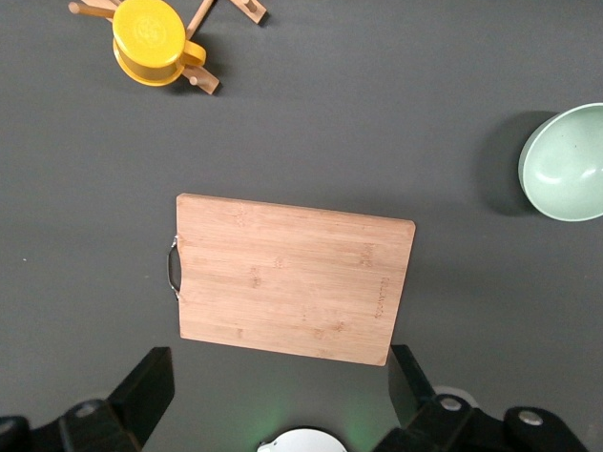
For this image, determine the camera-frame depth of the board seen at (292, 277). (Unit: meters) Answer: 0.538 meters
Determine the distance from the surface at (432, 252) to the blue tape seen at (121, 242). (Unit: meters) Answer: Blue tape not found
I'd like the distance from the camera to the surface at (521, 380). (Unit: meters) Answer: 0.574 meters
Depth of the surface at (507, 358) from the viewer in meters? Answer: 0.563 meters
